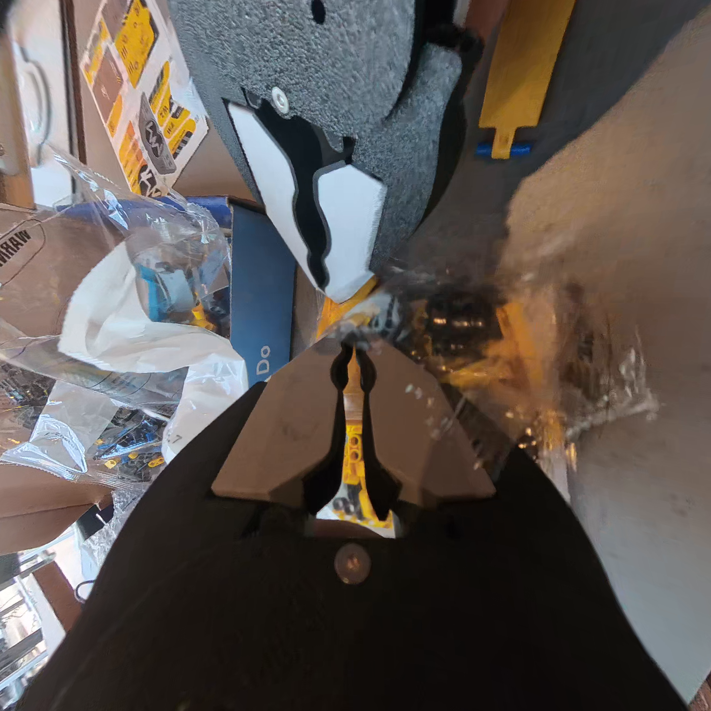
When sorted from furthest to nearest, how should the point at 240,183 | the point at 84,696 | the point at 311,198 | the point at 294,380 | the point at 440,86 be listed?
the point at 240,183 > the point at 311,198 > the point at 294,380 > the point at 440,86 > the point at 84,696

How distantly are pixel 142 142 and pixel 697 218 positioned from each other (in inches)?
15.61

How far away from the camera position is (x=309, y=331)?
0.217 meters

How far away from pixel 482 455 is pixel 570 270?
4.36 inches

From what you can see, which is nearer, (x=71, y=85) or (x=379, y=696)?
(x=379, y=696)

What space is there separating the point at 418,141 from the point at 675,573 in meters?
0.204

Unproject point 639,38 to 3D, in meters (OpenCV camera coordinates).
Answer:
(0.108, -0.121, 0.114)

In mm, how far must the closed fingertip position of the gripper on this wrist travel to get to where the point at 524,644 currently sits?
126

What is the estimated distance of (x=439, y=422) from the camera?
0.082 metres

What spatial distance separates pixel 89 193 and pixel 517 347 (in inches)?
10.49

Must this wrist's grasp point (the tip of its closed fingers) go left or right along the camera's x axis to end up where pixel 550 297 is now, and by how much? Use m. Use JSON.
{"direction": "right", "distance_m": 0.092}

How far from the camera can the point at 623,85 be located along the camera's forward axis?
11.8 cm

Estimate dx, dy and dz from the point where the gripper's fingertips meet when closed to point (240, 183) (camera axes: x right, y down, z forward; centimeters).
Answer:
(-8.8, -11.7, 7.5)

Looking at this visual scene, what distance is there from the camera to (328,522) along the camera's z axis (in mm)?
104

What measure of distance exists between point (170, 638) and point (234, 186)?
0.263 meters

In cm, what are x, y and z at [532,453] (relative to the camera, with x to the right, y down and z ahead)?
(9.0, 5.0, 15.1)

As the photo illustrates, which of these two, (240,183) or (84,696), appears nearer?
(84,696)

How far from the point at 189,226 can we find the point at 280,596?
0.190 m

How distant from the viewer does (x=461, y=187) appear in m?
0.153

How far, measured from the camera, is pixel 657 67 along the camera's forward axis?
0.369ft

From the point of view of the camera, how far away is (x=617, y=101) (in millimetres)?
119

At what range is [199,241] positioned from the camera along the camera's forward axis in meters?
0.185

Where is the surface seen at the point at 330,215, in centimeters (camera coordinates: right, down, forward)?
(-0.9, -5.1, 10.8)

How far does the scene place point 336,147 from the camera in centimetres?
8.3

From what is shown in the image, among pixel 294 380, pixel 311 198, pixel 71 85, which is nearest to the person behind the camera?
pixel 294 380

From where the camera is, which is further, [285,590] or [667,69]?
[667,69]

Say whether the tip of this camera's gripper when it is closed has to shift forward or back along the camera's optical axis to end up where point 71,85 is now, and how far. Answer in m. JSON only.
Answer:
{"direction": "forward", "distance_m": 0.177}
